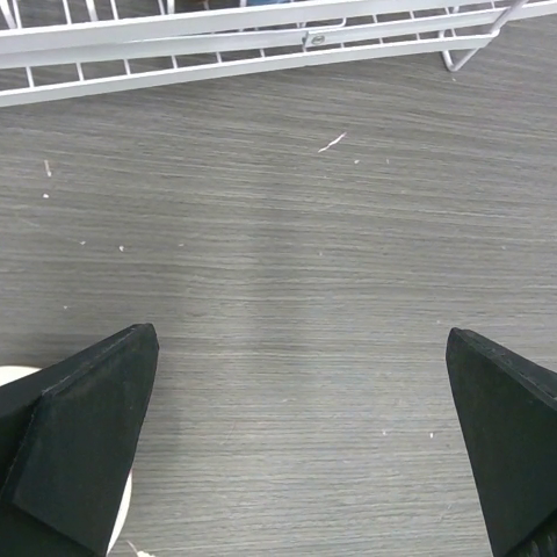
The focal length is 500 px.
Does the rack @ [6, 52] lie left or right of the jaws?
left

How far must you still advance to be level with the rack @ [6, 52], in m? Just the number.
0.139

